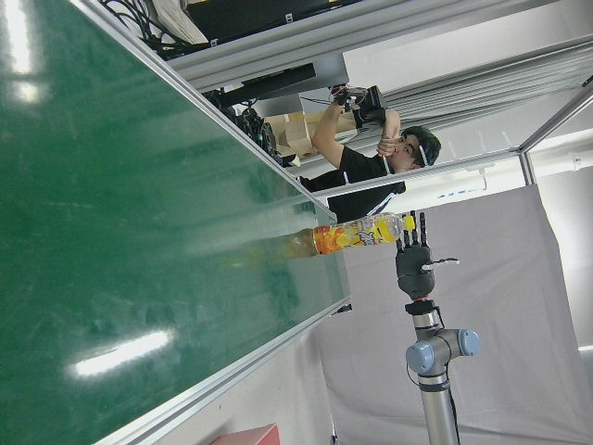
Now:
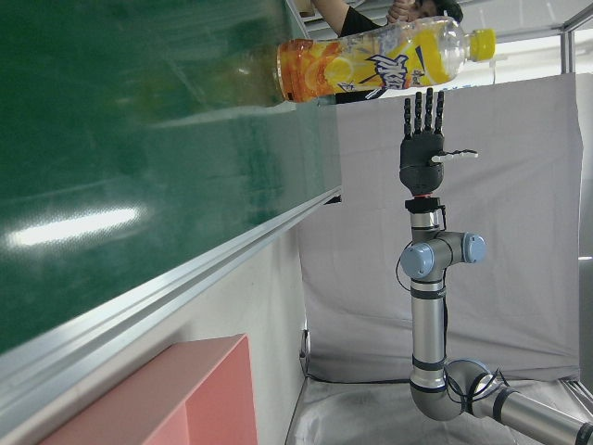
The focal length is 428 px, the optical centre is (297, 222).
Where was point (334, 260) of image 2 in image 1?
[352, 363]
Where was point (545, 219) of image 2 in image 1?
[538, 310]
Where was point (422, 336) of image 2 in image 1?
[435, 429]
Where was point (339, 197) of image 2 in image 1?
[350, 306]
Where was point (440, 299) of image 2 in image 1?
[445, 391]
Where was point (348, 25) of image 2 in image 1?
[344, 160]
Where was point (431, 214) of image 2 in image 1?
[429, 315]
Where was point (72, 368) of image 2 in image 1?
[209, 397]
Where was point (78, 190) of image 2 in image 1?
[208, 327]
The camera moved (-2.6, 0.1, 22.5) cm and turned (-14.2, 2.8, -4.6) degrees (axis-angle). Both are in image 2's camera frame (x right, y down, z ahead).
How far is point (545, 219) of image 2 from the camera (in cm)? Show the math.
Same point in image 1: (538, 310)
Lens distortion: small
Without the rotation = (538, 310) rotated by (14.2, -2.8, 4.6) degrees = (503, 219)
Shift in x = 503 - 545 = -42 px
Pixels from centre = 503 - 297 = 206 px
Depth = (focal length * move right - pixels from centre * move ahead) / shift = (428 * (-2.6) - 206 * 22.5) / (-42) = (-1112.8 - 4635) / (-42) = -5747.8 / (-42) = 136.9 cm
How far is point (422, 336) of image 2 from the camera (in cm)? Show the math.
Same point in image 1: (435, 429)
Lens distortion: small
Without the rotation = (435, 429) rotated by (14.2, -2.8, 4.6) degrees = (391, 317)
Shift in x = 391 - 422 = -31 px
Pixels from centre = 391 - 297 = 94 px
Depth = (focal length * move right - pixels from centre * move ahead) / shift = (428 * (-2.6) - 94 * 22.5) / (-31) = (-1112.8 - 2115) / (-31) = -3227.8 / (-31) = 104.1 cm
